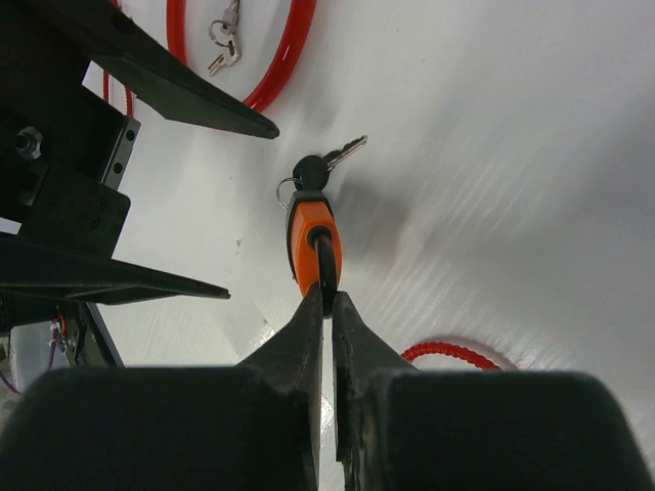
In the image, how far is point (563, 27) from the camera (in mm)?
148

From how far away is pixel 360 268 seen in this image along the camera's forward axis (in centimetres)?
22.0

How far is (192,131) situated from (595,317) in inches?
12.06

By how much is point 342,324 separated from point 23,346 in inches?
39.51

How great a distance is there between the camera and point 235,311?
0.305 metres

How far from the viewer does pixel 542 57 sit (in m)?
0.153

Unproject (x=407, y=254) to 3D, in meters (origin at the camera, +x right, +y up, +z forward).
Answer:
(0.038, -0.002, 0.200)

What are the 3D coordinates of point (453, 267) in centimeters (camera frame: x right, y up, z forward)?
(5.6, -0.8, 18.3)

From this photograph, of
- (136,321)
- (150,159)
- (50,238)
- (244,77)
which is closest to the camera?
(50,238)

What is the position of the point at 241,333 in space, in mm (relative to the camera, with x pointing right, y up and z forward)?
(-68, -63, 302)

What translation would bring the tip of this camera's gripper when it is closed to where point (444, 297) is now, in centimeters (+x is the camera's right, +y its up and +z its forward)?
(5.4, -0.3, 3.8)

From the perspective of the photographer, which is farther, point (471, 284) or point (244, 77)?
point (244, 77)

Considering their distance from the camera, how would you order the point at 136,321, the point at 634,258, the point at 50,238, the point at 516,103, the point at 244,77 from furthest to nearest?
the point at 136,321 → the point at 244,77 → the point at 50,238 → the point at 516,103 → the point at 634,258

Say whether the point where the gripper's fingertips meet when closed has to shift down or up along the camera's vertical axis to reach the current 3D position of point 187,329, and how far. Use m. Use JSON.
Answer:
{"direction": "down", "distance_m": 0.053}

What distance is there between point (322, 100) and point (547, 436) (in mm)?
224

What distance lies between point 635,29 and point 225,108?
163 mm

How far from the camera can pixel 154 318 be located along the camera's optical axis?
0.405 meters

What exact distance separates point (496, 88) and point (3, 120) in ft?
0.676

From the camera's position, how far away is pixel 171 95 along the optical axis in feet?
0.628

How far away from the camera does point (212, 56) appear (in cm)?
30.4

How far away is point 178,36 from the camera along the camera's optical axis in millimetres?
328

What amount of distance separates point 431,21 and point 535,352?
0.501 feet

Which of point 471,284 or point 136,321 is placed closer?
point 471,284

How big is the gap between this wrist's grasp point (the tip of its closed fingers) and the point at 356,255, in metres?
0.075

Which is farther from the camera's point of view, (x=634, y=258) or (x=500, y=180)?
(x=500, y=180)

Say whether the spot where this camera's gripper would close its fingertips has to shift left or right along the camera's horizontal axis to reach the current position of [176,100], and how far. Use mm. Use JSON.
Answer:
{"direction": "left", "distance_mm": 76}

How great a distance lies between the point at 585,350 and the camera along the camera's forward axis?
15.0 cm
